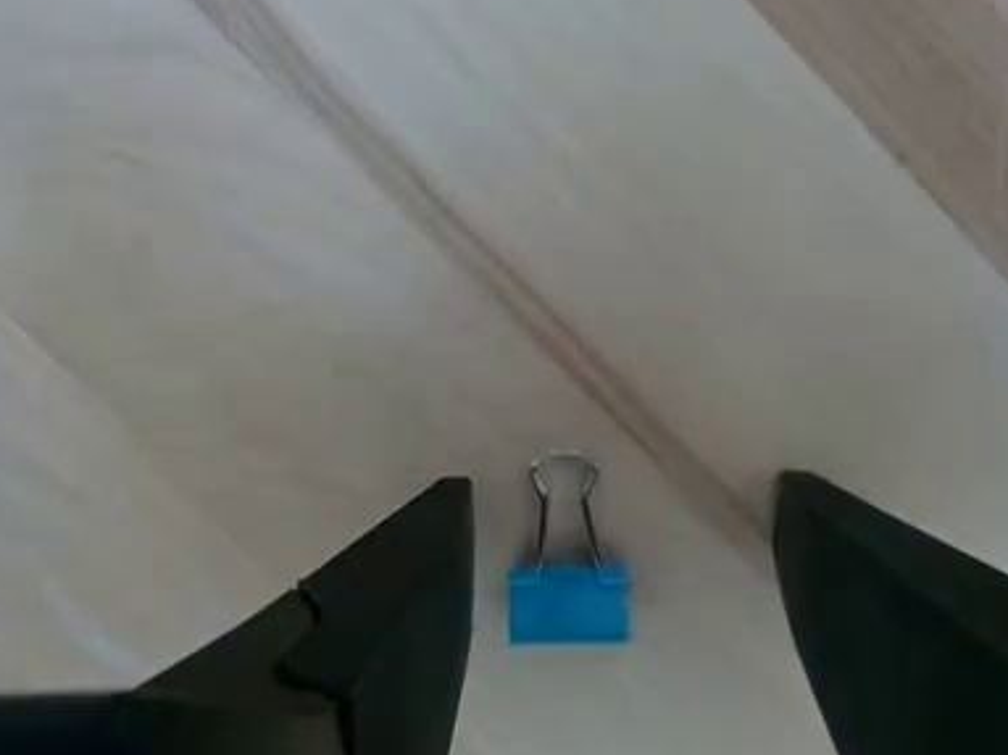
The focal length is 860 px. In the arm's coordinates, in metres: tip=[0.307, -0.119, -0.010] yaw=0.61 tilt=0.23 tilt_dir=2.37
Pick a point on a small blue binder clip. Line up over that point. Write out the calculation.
Small blue binder clip: pixel (569, 598)
Going straight down, the gripper lands at: (617, 504)
Error right in the image: about -0.005 m
Error up in the image: about -0.011 m
Image right, in the arm's axes = (cos(yaw), sin(yaw)) = (cos(0.61), sin(0.61)) = (0.820, 0.573)
Image up, in the arm's axes = (-sin(yaw), cos(yaw)) = (-0.573, 0.820)
Move = error right * image right + error up * image up = -0.005 * (0.820, 0.573) + (-0.011) * (-0.573, 0.820) = (0.002, -0.012) m
Target = tip + move = (0.307, -0.119) + (0.002, -0.012) = (0.309, -0.131) m
Length of the move = sqrt(0.002^2 + (-0.012)^2) = 0.012 m
Lined up already (within 0.02 m)? 0.012 < 0.02, so yes
